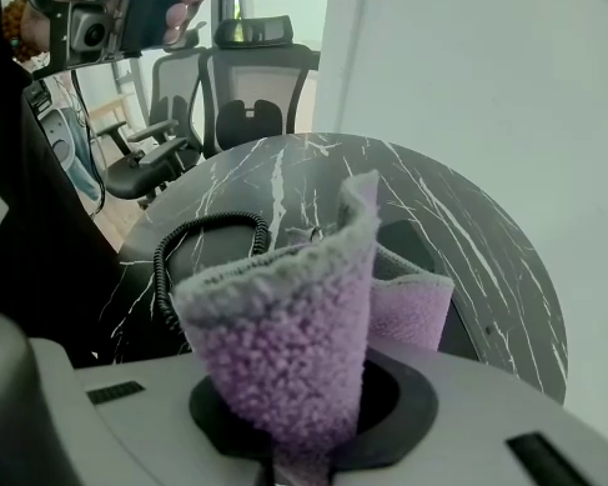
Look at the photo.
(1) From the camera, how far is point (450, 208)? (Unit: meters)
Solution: I'd say 0.306 m.
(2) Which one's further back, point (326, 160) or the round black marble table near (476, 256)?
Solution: Point (326, 160).
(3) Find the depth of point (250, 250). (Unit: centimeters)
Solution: Roughly 22.7 cm from the viewpoint.
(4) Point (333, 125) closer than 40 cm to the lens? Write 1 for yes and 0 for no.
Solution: 0
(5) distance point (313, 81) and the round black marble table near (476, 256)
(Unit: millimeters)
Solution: The distance is about 906 mm.
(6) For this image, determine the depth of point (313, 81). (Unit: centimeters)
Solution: Maybe 68.7 cm.
